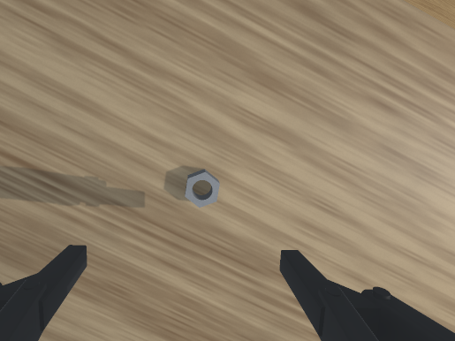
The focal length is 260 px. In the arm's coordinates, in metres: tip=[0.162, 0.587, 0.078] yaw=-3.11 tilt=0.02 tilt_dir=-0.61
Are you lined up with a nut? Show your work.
Nut: pixel (205, 197)
Spot straight below the gripper: (186, 212)
Gap right in the image ≈ 0.011 m
Gap up in the image ≈ 0.012 m
Image right, in the arm's axes = (cos(yaw), sin(yaw)) = (cos(-3.11), sin(-3.11)) = (-1.000, -0.032)
Image up, in the arm's axes = (-sin(yaw), cos(yaw)) = (0.032, -1.000)
Move = gap right × image right + gap up × image up = 0.011 × (-1.000, -0.032) + 0.012 × (0.032, -1.000) = (-0.011, -0.012) m
Target = tip + move = (0.162, 0.587) + (-0.011, -0.012) = (0.151, 0.575) m
Distance to move = √((-0.011)² + (-0.012)²) = 0.016 m
Lined up (within 0.02 m)? 0.016 < 0.02, so yes
